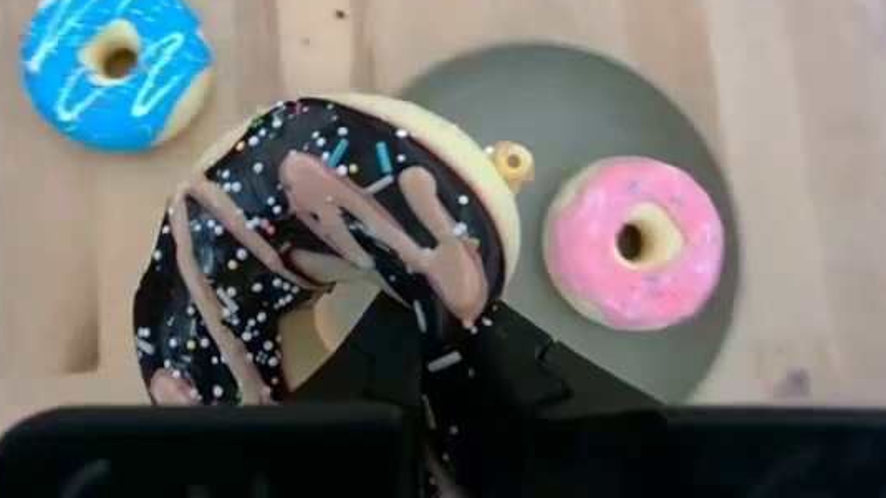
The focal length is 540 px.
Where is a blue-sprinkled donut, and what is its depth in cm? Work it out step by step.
Position in the image: (113, 20)
Endpoints: (22, 62), (211, 62)
Size in pixels = 211 - 22 = 189 px
Real size: about 8.2 cm
Depth = focal length * real size / size in pixels = 540 * 8.2 / 189 = 23.4 cm
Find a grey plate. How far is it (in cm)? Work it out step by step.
Position in the image: (539, 95)
Endpoints: (514, 44), (693, 388)
Size in pixels = sqrt((693 - 514)^2 + (388 - 44)^2) = 388 px
Real size: about 18.3 cm
Depth = focal length * real size / size in pixels = 540 * 18.3 / 388 = 25.5 cm
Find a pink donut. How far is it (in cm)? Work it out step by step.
Position in the image: (635, 242)
Endpoints: (544, 244), (722, 244)
Size in pixels = 722 - 544 = 178 px
Real size: about 8.2 cm
Depth = focal length * real size / size in pixels = 540 * 8.2 / 178 = 24.9 cm
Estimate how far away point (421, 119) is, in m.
0.092
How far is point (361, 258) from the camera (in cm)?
8.9
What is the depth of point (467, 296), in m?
0.083
